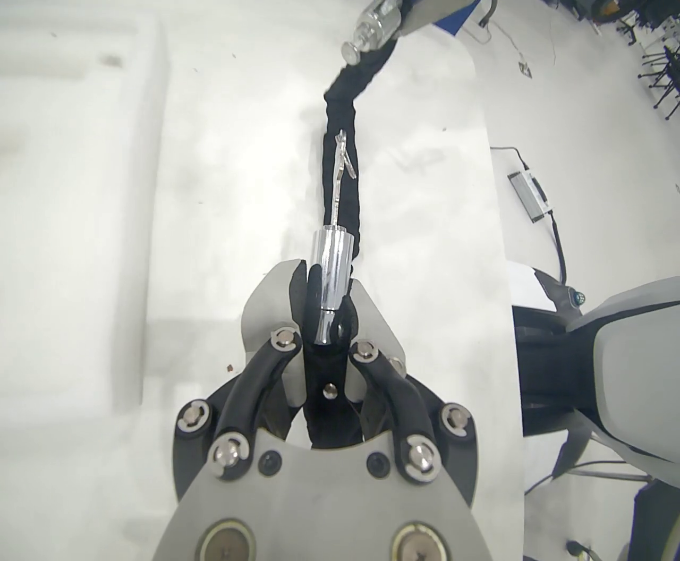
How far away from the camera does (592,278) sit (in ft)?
4.761

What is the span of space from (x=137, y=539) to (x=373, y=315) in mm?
206

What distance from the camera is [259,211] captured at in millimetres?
217

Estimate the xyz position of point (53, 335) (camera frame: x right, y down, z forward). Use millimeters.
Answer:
(-148, 28, 129)

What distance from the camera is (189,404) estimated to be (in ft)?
0.242

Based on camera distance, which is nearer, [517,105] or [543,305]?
[543,305]

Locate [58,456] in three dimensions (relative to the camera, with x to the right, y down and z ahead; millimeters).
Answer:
(-164, 105, 138)

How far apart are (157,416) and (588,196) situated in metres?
2.536

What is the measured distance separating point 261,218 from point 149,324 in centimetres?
11.6

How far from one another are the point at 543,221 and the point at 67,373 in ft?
6.256

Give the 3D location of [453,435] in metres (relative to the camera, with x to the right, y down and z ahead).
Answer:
(0.035, 0.041, 0.068)

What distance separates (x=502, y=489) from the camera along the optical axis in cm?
22.7

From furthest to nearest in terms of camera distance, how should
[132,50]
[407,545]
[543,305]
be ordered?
[543,305] → [132,50] → [407,545]

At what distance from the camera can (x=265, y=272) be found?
8.11 inches

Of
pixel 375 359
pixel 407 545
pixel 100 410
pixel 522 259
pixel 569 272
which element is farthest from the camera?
pixel 569 272

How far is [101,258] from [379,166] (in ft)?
0.839

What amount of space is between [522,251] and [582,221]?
0.742 m

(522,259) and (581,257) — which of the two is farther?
(581,257)

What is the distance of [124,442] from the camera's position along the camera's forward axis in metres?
0.153

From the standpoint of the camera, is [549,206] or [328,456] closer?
[328,456]

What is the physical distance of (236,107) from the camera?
234mm

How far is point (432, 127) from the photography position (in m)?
0.316

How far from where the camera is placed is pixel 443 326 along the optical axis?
0.814ft
